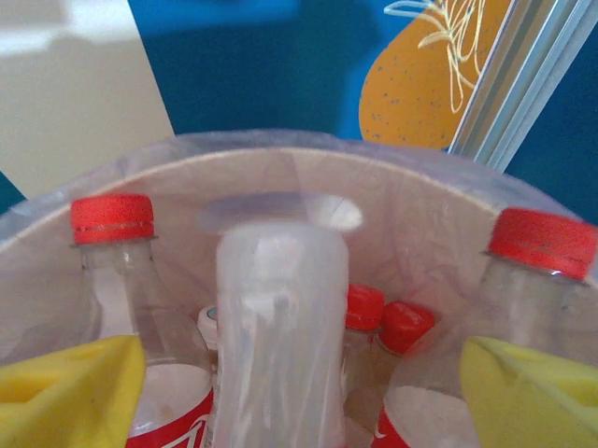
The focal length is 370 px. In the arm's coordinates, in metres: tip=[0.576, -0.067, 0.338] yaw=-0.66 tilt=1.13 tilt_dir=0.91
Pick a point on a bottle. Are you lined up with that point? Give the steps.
Bottle: at (113, 224)
Going straight down, the gripper lands at: (302, 384)
Offset right in the image ≈ -0.065 m
Offset up in the image ≈ 0.046 m
Image right, in the arm's axes = (cos(yaw), sin(yaw)) = (cos(-0.66), sin(-0.66)) = (0.790, -0.613)
Image up, in the arm's axes = (-sin(yaw), cos(yaw)) = (0.613, 0.790)
Move = offset right * image right + offset up * image up = -0.065 * (0.790, -0.613) + 0.046 * (0.613, 0.790) = (-0.023, 0.076) m
New position = tip + move = (0.576, -0.067) + (-0.023, 0.076) = (0.553, 0.009) m
Distance to move = sqrt((-0.023)^2 + 0.076^2) = 0.079 m
Lined up (within 0.02 m)? 0.079 >= 0.02, so no
